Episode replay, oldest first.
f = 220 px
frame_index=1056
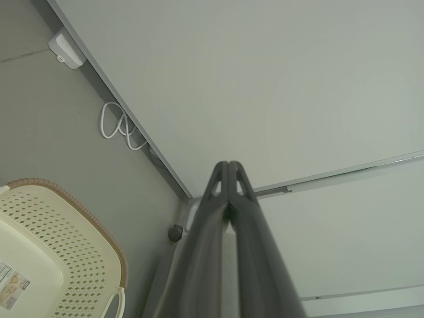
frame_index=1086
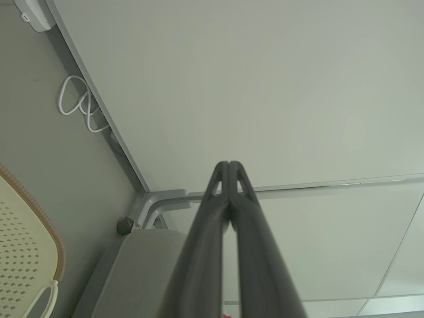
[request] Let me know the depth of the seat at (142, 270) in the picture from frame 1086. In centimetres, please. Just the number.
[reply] 62.8
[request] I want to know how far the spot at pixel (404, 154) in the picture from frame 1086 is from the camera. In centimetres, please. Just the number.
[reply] 70.5
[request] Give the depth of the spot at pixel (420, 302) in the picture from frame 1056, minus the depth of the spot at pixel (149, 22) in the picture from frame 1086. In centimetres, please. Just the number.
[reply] 61.5
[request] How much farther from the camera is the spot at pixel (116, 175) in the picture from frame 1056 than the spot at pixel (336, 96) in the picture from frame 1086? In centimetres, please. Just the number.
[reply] 11.9
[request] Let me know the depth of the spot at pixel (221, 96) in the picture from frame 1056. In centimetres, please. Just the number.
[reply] 67.7
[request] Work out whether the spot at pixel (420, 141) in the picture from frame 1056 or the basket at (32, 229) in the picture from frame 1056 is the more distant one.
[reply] spot at pixel (420, 141) in the picture from frame 1056
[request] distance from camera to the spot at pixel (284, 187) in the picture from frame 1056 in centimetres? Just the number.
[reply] 90.9
